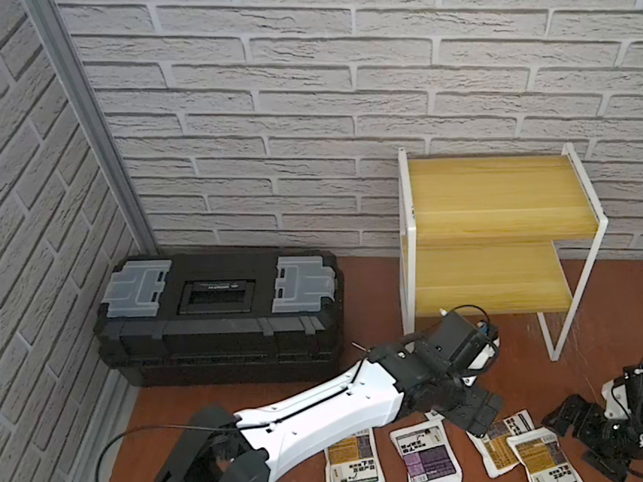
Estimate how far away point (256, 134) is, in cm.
102.8
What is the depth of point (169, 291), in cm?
94.3
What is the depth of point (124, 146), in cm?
104.0
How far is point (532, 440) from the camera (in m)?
0.94
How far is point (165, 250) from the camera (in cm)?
124.6
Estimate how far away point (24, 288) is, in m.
0.82
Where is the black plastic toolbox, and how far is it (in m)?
(164, 317), 0.904 m
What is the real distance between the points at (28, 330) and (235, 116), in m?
0.50
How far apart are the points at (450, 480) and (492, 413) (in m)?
0.21
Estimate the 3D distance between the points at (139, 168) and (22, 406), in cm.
50.5
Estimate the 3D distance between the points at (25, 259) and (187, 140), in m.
0.37
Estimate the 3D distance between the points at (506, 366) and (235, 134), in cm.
68.2
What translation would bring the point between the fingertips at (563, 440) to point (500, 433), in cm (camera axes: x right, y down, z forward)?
-9.0, 0.3, 6.6
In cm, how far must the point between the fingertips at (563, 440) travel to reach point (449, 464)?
19.2
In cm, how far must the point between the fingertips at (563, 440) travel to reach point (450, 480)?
19.6
